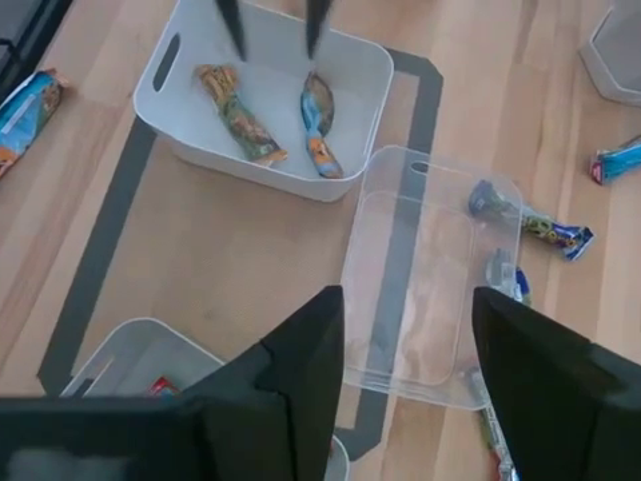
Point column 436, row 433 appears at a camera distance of 39.0cm.
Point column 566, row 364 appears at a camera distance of 6.4cm.
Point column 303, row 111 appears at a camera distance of 43.0cm.
